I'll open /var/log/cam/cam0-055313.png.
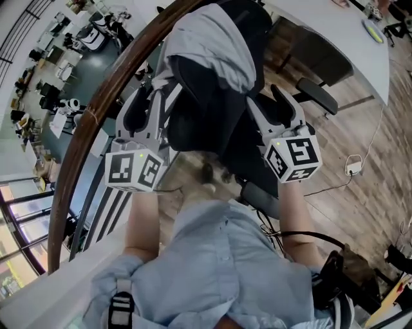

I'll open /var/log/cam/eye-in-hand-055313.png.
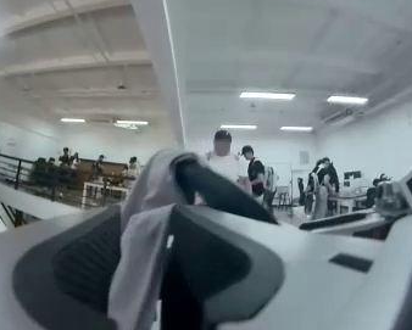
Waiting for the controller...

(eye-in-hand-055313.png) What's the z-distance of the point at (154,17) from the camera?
~3.0 feet
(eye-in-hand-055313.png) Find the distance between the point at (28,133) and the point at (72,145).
~5.6 feet
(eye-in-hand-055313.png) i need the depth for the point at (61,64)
~9.9 feet
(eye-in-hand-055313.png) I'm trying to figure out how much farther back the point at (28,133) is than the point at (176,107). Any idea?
~5.8 feet
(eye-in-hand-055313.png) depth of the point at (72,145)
~18.0 feet
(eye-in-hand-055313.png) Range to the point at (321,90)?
~17.4 feet
